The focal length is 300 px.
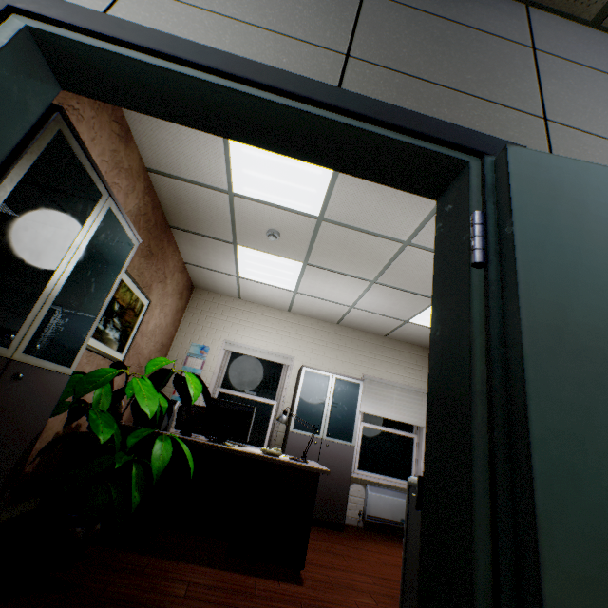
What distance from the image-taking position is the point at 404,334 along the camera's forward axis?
5.88 meters

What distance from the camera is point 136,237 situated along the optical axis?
7.52ft

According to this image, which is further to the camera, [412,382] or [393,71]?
[412,382]

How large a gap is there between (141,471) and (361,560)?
2754mm

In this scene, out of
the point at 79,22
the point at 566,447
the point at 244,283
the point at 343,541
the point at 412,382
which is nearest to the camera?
the point at 566,447

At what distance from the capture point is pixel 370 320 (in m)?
5.59

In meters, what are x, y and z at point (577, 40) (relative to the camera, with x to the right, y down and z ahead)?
(1.34, -1.29, 1.49)

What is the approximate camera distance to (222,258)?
15.2 feet

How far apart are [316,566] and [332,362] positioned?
128 inches

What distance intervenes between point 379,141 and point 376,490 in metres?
5.55

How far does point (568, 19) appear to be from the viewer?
5.10 feet

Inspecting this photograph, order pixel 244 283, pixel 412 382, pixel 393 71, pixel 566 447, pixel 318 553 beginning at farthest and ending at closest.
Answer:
1. pixel 412 382
2. pixel 244 283
3. pixel 318 553
4. pixel 393 71
5. pixel 566 447

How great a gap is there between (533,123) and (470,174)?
0.46m

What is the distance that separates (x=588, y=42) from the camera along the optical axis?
150cm

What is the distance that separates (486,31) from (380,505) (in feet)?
19.0

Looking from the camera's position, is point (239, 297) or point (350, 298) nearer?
point (350, 298)

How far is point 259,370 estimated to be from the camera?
5742 millimetres

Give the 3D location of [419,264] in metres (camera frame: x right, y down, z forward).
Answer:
(1.41, -0.48, 3.71)

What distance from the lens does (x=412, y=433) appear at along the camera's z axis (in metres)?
5.76

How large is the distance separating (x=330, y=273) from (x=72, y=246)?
3144 mm

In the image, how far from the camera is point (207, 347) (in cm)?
557

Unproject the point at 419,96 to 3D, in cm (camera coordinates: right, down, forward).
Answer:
(43, -76, 112)

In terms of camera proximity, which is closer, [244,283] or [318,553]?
[318,553]
